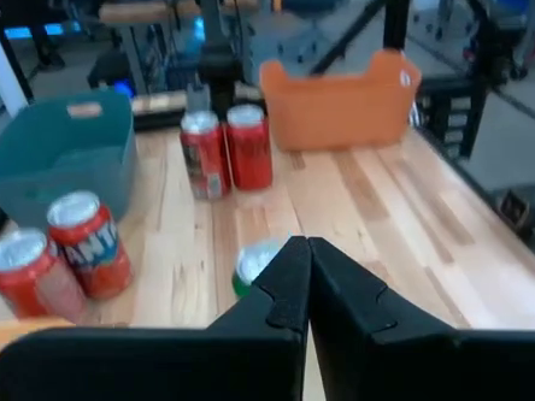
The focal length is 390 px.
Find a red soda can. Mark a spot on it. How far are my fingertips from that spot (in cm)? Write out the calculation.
Where the fingertips would meet: at (308, 256), depth ≈ 11.0 cm
Red soda can: at (82, 225), depth ≈ 41.2 cm
Forward = object depth - fingertip depth = 41.2 - 11.0 = 30.2 cm
Right of the fingertips ≈ -21.1 cm
Down from the fingertips ≈ 2.1 cm
Distance = sqrt(forward^2 + right^2 + down^2) = sqrt(30.2^2 + (-21.1)^2 + 2.1^2) = 36.9 cm
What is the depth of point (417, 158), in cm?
68.1
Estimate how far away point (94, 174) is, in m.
0.52
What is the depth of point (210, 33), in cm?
77.8
